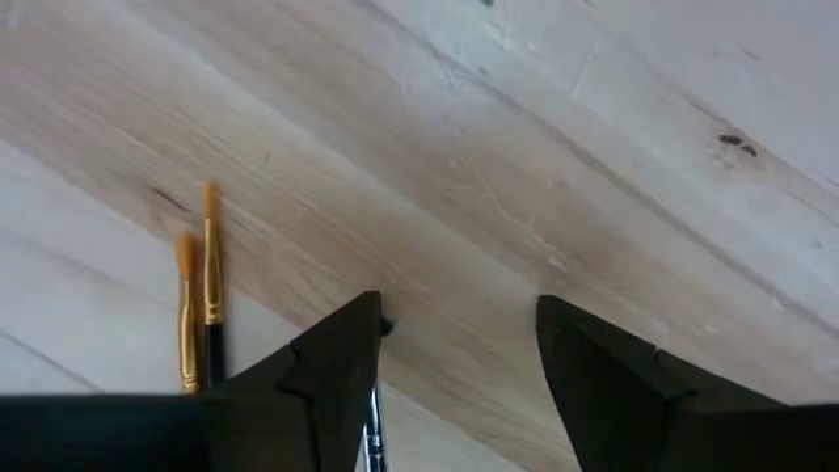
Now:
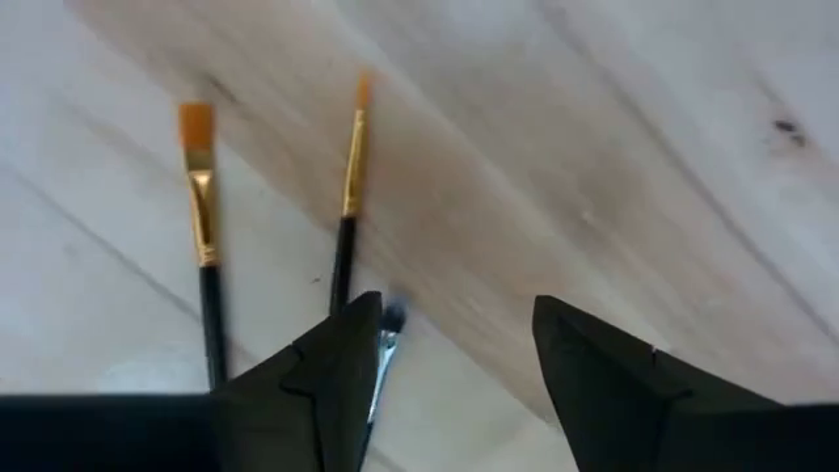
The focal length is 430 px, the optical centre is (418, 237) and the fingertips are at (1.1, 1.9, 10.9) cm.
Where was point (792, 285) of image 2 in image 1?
[787, 295]
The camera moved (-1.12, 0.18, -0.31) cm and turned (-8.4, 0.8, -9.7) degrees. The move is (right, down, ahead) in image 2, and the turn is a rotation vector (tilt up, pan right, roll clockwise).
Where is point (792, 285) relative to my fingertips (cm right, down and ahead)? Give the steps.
In image 1: (787, 295)
Lens distortion: small
With the camera's turn undone = (787, 295) rotated by (8.4, -0.8, 9.7) degrees = (761, 290)
Shift in x = 761 − 792 = -31 px
Pixels from centre = 761 − 418 = 343 px
Depth = (focal length × move right − pixels from centre × move ahead) ÷ shift = (430 × (-1.12) − 343 × (-0.31)) ÷ (-31) = (-481.6 − (-106.33)) ÷ (-31) = -375.27 ÷ (-31) = 12.1 cm
Right of the camera ≈ 10.7 cm
Down from the camera ≈ 1.3 cm
Offset = (right, down, depth) − fingertips = (10.7, 1.3, 12.1) − (1.1, 1.9, 10.9) = (9.6, -0.6, 1.2) cm
Between the fingers? no
